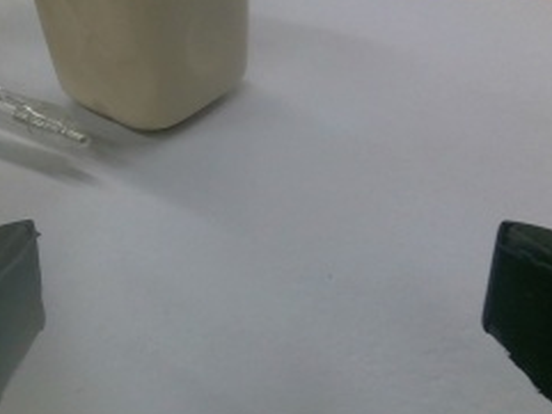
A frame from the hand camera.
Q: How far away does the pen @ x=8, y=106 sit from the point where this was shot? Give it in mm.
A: 241mm
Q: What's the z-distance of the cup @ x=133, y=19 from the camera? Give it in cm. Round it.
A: 19cm
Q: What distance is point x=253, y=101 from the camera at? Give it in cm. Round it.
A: 26cm
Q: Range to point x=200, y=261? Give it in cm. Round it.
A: 18cm
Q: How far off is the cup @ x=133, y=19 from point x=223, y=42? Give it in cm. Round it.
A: 5cm
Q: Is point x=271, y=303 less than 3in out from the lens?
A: no
